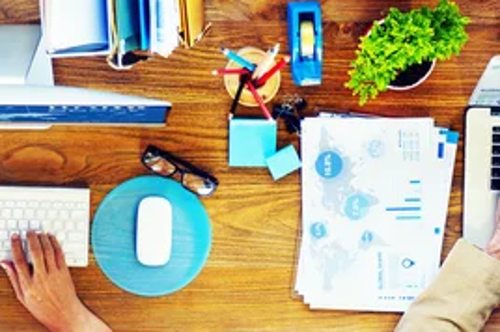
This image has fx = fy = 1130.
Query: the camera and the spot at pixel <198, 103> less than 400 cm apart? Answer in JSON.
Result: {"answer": true}
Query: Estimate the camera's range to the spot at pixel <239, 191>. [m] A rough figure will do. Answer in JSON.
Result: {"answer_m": 1.81}
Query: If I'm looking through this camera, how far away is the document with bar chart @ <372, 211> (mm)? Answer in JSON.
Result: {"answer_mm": 1794}
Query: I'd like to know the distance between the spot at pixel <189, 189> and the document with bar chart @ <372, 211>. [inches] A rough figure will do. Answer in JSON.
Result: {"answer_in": 11}
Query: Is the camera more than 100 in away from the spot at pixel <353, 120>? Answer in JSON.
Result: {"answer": false}
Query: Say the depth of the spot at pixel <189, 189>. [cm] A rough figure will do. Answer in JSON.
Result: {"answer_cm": 180}
